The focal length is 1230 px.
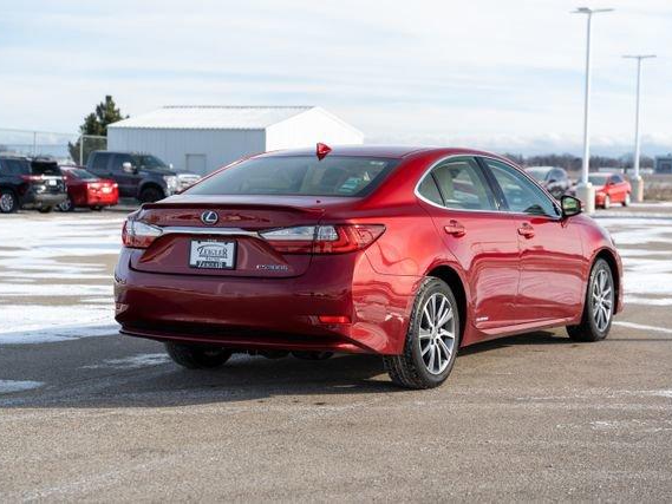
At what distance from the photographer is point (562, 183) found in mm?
48406

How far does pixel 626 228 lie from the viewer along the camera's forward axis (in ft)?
101

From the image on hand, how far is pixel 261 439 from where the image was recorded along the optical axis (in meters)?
6.14

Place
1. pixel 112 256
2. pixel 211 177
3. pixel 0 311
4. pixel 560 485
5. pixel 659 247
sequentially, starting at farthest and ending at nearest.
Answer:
pixel 659 247
pixel 112 256
pixel 0 311
pixel 211 177
pixel 560 485

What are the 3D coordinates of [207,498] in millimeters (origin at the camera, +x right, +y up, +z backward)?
(-524, -1006, -5023)

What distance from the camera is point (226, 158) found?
214ft

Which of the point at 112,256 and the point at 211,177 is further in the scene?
the point at 112,256

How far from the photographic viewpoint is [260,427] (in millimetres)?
6417

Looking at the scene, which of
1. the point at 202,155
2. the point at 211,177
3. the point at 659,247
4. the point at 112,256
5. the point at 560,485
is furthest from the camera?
the point at 202,155

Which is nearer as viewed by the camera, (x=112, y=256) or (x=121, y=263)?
(x=121, y=263)

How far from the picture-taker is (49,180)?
1439 inches

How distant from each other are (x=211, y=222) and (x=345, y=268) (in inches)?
33.8

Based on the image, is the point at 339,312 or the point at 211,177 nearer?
the point at 339,312

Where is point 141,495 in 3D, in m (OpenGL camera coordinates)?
(-0.80, -1.00, -5.08)

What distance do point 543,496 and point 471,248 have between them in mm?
3025

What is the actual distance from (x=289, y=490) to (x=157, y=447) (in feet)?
3.34

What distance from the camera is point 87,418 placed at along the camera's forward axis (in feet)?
21.7

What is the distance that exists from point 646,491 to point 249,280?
271 cm

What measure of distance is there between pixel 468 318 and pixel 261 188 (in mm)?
1579

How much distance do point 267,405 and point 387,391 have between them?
879mm

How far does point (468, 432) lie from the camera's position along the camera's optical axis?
6.34 meters

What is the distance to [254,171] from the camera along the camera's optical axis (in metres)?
8.10

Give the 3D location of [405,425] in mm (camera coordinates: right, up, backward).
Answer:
(368, -918, -6513)
